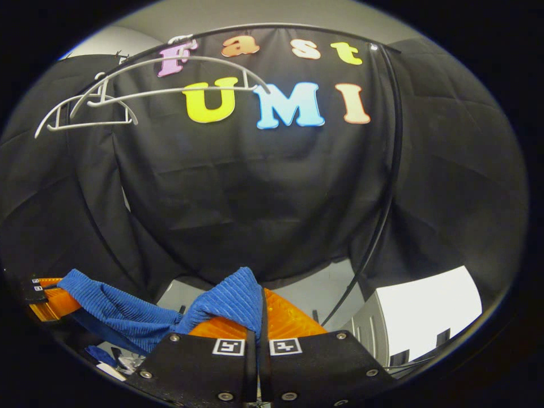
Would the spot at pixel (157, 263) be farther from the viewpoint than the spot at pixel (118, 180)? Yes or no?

yes

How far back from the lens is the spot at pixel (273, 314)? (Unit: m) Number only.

0.097

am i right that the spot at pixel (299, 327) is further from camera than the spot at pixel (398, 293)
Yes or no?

no

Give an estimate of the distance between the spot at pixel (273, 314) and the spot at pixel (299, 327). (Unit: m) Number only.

0.022

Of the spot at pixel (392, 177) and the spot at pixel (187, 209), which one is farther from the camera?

spot at pixel (187, 209)

